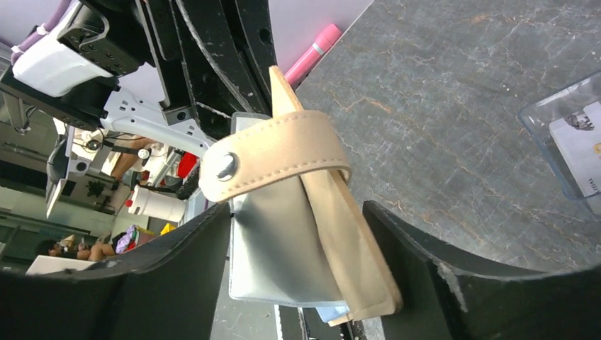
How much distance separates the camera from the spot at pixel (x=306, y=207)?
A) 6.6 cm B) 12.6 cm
B
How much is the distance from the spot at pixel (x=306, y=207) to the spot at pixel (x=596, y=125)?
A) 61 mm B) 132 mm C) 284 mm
C
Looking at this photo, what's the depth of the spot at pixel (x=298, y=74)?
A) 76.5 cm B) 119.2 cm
A
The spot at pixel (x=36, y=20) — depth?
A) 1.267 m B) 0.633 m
B
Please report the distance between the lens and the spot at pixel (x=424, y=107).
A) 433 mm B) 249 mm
A
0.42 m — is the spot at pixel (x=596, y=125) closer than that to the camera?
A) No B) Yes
B
